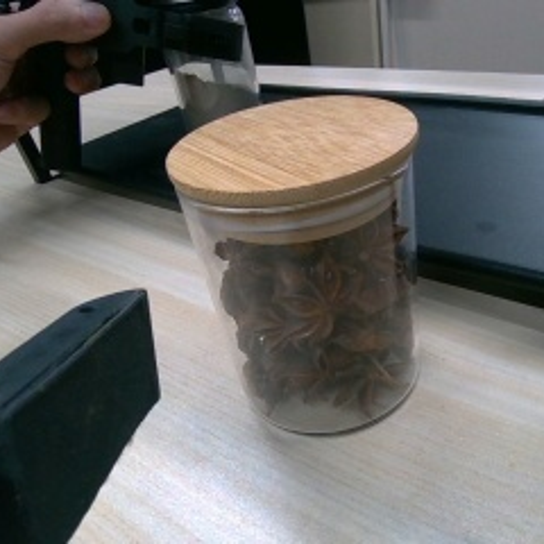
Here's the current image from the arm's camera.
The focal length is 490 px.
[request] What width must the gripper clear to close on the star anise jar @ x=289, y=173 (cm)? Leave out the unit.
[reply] 5.9
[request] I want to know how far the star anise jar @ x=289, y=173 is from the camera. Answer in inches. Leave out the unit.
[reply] 4.5
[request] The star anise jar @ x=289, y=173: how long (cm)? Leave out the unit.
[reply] 10.4
